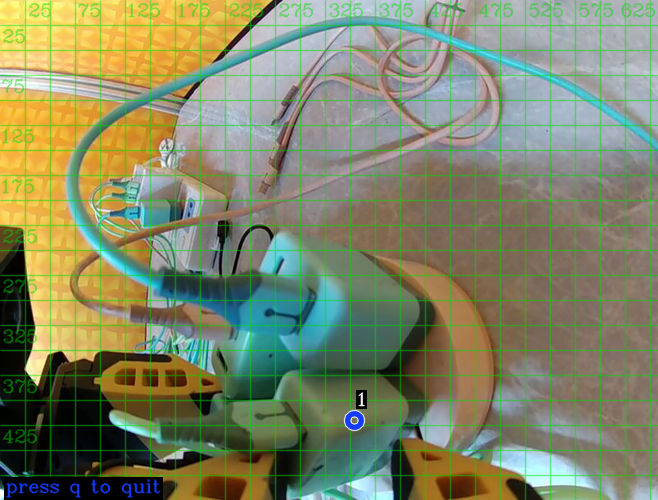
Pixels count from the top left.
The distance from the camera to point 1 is 8.2 cm.
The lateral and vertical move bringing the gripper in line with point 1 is 0.1 cm right and 1.3 cm up.
